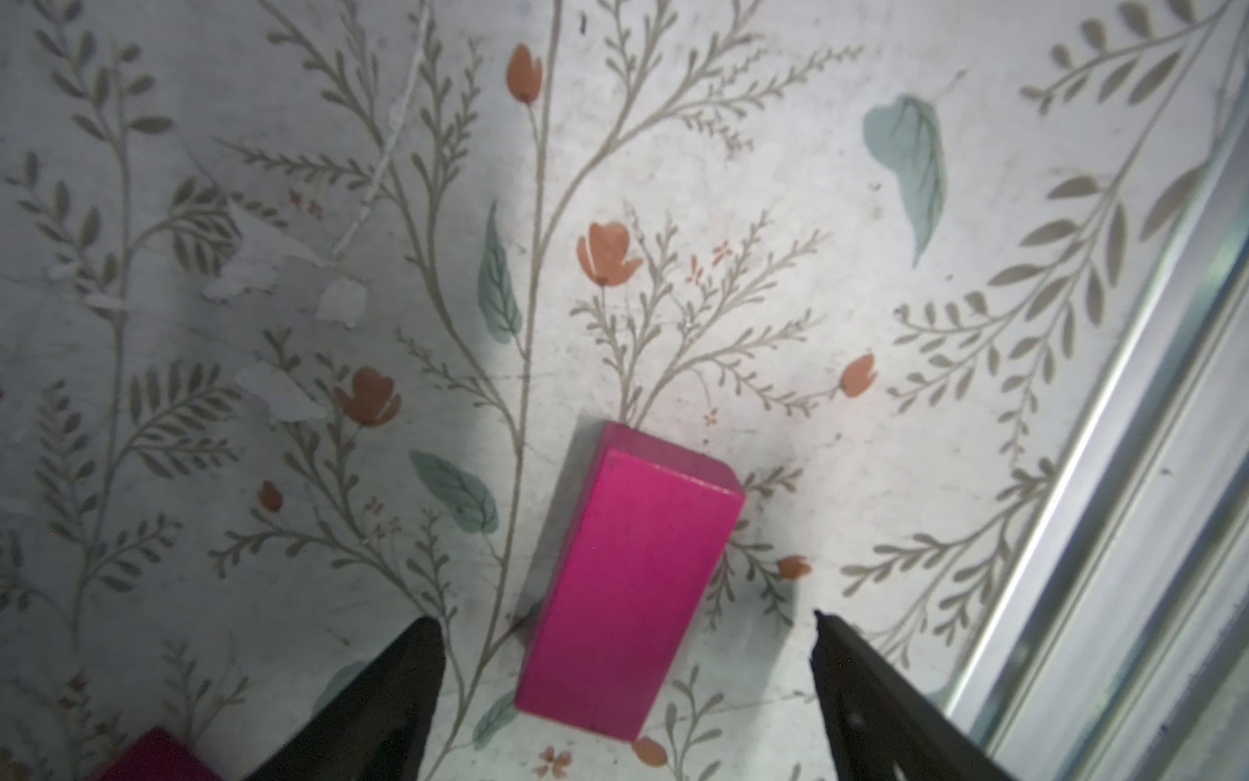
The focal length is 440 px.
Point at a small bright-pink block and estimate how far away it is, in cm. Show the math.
Location: (661, 497)
Edges: (559, 563), (695, 612)
Size in pixels = √((695 - 559)² + (612 - 563)²) = 145 px
Actual size ≈ 2.9 cm
Depth = focal length × actual size / size in pixels = 440 × 2.9 / 145 = 8.8 cm
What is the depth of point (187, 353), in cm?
8.9
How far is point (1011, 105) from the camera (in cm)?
8.1
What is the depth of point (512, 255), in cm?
8.6
